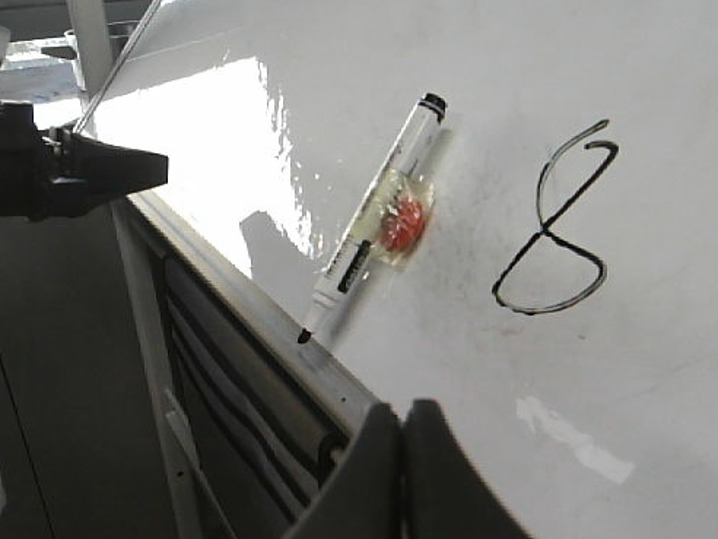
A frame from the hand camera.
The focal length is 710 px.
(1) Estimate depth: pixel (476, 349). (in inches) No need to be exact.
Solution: 12
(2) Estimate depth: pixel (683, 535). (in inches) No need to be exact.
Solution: 8
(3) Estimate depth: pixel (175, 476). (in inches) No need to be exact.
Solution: 42
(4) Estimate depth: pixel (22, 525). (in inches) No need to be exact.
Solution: 43
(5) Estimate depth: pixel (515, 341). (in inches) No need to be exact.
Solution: 11
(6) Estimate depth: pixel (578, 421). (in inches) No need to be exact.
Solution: 10
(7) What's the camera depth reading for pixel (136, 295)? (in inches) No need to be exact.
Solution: 37
